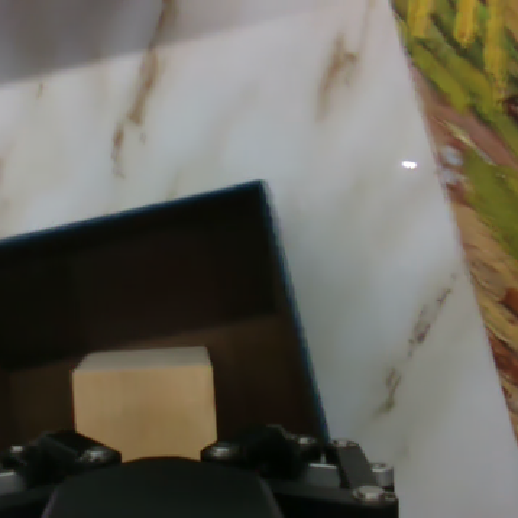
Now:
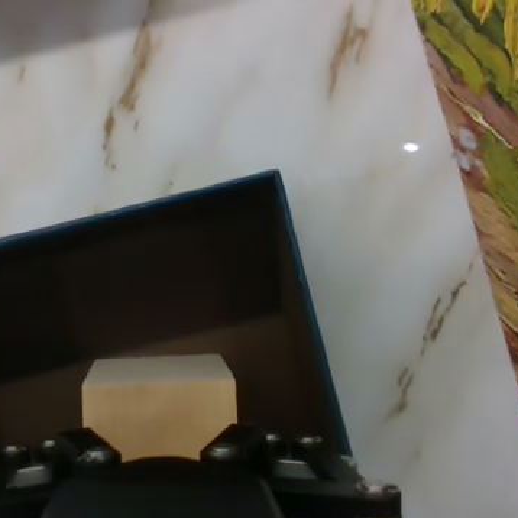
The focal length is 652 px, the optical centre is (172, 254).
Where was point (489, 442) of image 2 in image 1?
[471, 442]
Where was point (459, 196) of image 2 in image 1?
[442, 208]
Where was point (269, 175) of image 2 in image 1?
[255, 184]
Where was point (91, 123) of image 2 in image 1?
[103, 136]
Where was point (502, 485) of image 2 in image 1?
[483, 484]
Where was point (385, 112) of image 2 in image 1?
[374, 129]
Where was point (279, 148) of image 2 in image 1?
[274, 161]
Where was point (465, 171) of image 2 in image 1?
[449, 185]
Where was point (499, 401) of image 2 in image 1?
[481, 404]
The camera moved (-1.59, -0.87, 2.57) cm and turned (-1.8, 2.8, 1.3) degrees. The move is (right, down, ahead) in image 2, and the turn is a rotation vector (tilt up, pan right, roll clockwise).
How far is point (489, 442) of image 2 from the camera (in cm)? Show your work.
In image 1: (471, 442)
Lens distortion: small
Corrected for the turn = (471, 442) rotated by (1.8, -2.8, -1.3) degrees = (435, 410)
Shift in x = 435 - 489 = -54 px
Pixels from centre = 435 - 172 = 263 px
Depth = (focal length * move right - pixels from centre * move ahead) / shift = (652 * (-1.59) - 263 * 2.57) / (-54) = (-1036.68 - 675.91) / (-54) = -1712.59 / (-54) = 31.7 cm
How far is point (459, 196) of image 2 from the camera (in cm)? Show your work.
In image 1: (442, 208)
Lens distortion: small
Corrected for the turn = (442, 208) rotated by (1.8, -2.8, -1.3) degrees = (405, 183)
Shift in x = 405 - 459 = -54 px
Pixels from centre = 405 - 172 = 233 px
Depth = (focal length * move right - pixels from centre * move ahead) / shift = (652 * (-1.59) - 233 * 2.57) / (-54) = (-1036.68 - 598.81) / (-54) = -1635.49 / (-54) = 30.3 cm
